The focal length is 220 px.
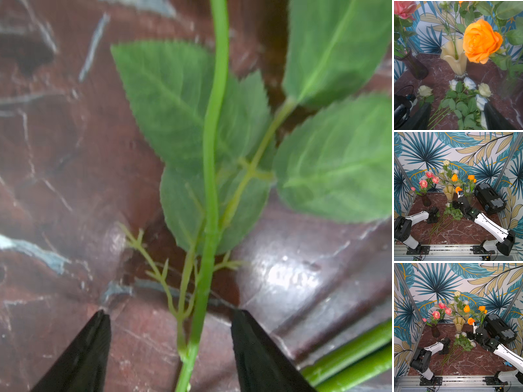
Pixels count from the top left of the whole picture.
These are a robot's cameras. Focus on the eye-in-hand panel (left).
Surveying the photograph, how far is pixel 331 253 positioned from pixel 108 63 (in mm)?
109

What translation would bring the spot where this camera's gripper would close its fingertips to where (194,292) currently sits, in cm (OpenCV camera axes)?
(1.0, -1.0, 0.3)

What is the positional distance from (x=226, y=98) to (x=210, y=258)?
0.180ft

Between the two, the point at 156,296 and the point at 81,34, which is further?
the point at 156,296

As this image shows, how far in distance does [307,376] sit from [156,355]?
0.072m

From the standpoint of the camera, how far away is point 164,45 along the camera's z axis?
7.3 centimetres

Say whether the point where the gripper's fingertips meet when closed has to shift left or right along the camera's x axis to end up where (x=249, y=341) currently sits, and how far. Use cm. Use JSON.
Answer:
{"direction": "right", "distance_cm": 2.9}

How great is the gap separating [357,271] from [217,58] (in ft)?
0.310

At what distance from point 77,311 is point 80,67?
10.2 cm

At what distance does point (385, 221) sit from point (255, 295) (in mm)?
56

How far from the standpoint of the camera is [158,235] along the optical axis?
92mm

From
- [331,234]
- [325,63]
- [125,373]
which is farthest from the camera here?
[125,373]

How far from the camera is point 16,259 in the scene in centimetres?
9.5

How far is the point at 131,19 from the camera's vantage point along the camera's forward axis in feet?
0.235

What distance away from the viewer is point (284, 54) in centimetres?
7.6

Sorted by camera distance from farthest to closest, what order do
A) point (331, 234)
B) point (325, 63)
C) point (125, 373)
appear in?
point (125, 373), point (331, 234), point (325, 63)

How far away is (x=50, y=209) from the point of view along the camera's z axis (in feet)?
0.290

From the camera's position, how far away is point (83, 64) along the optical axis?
7.4cm

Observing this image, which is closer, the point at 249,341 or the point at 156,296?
the point at 249,341

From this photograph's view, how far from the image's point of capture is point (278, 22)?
2.89 inches

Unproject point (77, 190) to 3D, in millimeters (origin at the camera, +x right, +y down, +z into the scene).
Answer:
(-50, -2, 87)

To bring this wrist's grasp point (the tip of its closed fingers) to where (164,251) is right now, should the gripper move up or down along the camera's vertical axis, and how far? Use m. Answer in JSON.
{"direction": "up", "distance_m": 0.028}

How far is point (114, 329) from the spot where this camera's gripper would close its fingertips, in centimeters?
3.4

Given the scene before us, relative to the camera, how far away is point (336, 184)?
72 mm

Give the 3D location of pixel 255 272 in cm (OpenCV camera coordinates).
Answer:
(2.5, 3.0, 9.7)

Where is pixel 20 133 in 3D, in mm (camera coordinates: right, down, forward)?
(-70, -23, 80)

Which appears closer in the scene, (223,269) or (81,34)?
(81,34)
